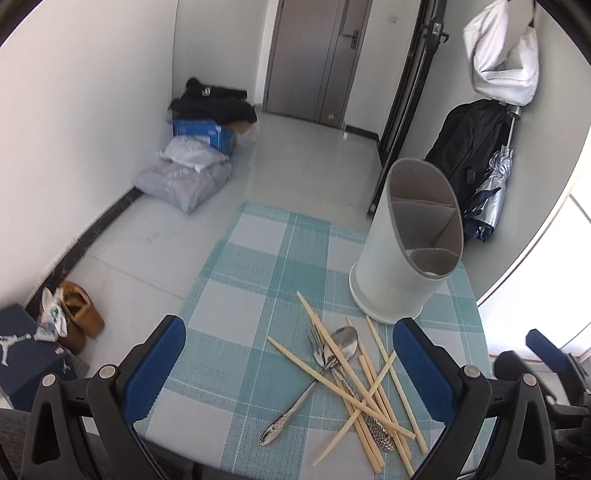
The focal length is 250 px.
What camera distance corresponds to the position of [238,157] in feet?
4.718

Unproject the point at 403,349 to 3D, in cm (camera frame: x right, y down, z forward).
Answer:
(4.8, 4.7, 9.3)

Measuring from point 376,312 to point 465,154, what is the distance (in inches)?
15.20

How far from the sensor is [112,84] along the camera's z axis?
59.8 centimetres

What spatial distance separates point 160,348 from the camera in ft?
0.248

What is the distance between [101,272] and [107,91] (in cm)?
69.3

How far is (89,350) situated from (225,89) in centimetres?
135.9

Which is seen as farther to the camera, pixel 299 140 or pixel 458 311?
pixel 299 140

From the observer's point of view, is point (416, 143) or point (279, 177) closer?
point (416, 143)

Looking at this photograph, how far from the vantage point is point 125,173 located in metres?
0.880

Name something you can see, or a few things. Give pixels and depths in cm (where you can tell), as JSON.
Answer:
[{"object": "white utensil holder", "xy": [404, 266], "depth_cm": 20.8}, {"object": "blue box", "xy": [204, 133], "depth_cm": 112.7}, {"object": "metal spoon", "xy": [346, 340], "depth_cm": 25.8}, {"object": "metal fork", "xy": [315, 344], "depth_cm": 25.5}, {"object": "brown shoe", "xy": [79, 310]}, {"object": "black backpack", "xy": [471, 139], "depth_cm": 37.5}]

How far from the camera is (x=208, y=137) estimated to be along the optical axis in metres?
1.146

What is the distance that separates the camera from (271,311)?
0.278 m

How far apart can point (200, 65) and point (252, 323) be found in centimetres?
152.7

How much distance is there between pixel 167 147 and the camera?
1.063m

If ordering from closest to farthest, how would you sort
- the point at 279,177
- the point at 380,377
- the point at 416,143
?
the point at 380,377, the point at 416,143, the point at 279,177

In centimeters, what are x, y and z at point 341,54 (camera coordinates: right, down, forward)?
(43.7, -172.7, 178.3)

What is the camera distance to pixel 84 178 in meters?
0.653
